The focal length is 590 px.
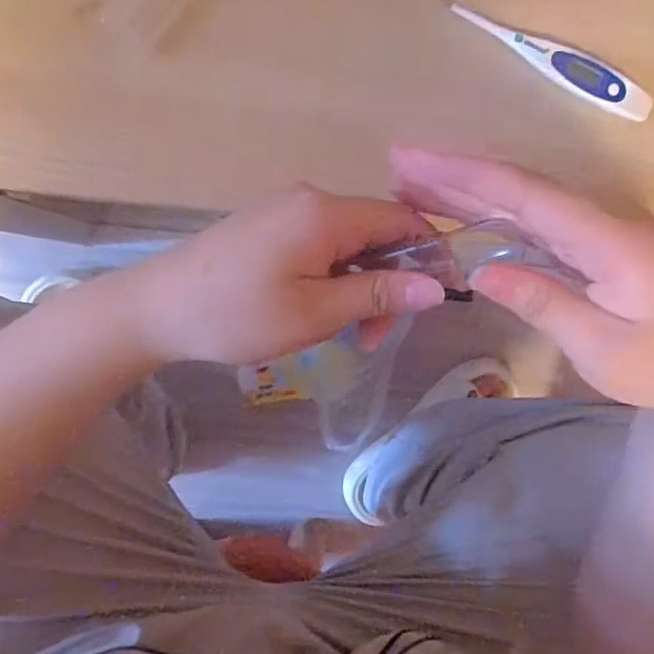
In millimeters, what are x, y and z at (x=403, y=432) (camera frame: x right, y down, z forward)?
(96, 130, 721)

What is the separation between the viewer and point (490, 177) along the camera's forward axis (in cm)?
21.1

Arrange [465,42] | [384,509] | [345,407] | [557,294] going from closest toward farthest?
1. [557,294]
2. [465,42]
3. [384,509]
4. [345,407]

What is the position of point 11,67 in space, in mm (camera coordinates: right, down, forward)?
(-152, -125, 293)

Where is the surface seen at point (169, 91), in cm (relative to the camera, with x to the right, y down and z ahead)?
(-8.0, -12.1, 30.8)

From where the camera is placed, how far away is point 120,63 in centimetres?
30.1

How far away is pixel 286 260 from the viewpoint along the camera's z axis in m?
0.232

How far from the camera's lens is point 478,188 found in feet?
0.704

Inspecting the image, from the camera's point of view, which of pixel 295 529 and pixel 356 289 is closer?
pixel 356 289

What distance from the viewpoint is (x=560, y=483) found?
1.280 ft

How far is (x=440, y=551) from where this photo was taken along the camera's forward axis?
1.434ft

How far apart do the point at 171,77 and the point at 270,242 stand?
0.134 m

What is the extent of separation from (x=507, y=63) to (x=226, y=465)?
603 millimetres

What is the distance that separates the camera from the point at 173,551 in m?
0.447

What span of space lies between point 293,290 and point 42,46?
7.25 inches

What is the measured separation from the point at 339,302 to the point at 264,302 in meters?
0.030

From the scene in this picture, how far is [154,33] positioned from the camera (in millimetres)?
301

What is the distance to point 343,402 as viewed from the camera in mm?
751

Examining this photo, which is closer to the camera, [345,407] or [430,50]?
[430,50]

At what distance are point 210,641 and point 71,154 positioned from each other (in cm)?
30.5

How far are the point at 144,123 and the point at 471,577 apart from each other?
355 mm

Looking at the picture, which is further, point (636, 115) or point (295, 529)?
point (295, 529)

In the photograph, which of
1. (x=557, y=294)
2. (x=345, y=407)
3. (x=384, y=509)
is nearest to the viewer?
(x=557, y=294)
